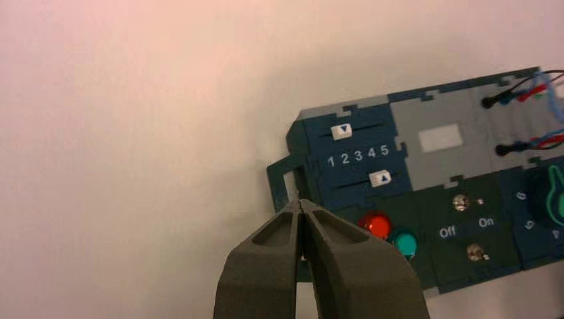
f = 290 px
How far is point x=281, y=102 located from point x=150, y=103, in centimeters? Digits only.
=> 17.3
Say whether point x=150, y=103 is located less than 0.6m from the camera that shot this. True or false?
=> true
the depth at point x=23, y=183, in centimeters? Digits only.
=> 34.8
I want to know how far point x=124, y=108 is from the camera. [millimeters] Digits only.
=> 372
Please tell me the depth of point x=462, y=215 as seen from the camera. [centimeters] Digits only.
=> 30.9
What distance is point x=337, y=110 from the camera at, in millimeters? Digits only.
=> 309
